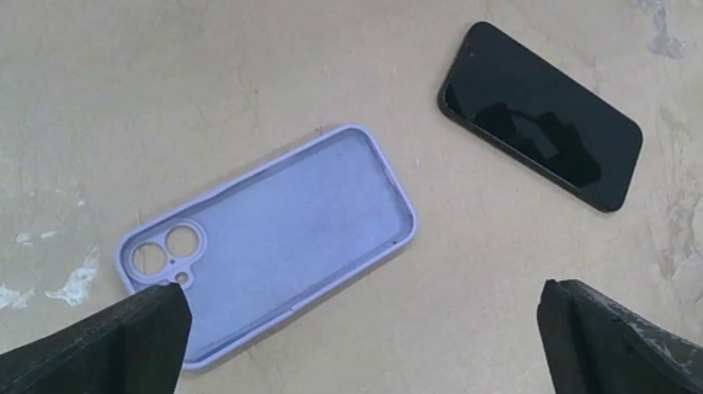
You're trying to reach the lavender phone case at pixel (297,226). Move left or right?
left
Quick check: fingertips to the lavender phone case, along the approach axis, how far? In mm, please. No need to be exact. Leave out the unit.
133
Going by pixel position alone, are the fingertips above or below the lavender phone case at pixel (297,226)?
below
